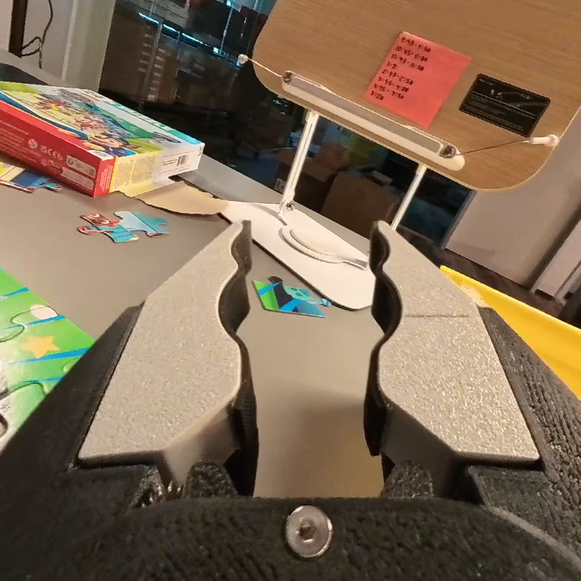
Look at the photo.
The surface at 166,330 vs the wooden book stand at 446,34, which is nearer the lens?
surface at 166,330
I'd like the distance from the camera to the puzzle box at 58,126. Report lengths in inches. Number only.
14.8
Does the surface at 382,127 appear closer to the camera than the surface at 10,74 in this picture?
Yes
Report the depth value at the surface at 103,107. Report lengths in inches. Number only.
19.5
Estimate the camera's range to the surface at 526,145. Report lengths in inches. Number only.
13.3
